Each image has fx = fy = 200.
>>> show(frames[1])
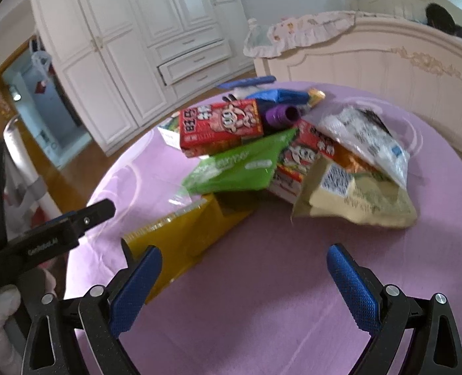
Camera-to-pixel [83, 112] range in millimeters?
1423

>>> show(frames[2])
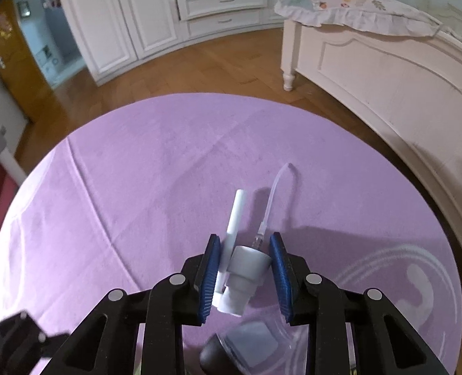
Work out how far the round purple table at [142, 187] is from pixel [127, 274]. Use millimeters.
67

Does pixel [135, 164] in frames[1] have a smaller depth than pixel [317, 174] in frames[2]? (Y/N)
N.

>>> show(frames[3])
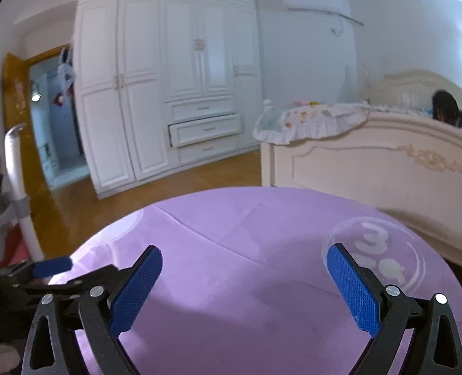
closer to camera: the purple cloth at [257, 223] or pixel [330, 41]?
purple cloth at [257, 223]

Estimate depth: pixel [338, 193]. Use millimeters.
980

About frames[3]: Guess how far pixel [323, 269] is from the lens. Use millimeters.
210

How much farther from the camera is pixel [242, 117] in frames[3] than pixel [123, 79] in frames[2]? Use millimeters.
1053

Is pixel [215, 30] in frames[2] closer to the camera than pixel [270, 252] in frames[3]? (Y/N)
N.

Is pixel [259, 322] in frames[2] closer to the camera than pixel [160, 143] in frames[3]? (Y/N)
Y.

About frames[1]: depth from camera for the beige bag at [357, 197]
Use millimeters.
111

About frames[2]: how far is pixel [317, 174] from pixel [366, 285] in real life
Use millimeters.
86

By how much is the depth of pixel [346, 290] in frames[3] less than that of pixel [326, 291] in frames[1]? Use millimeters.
48

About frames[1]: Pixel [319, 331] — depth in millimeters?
105

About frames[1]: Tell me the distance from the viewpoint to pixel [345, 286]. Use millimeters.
78

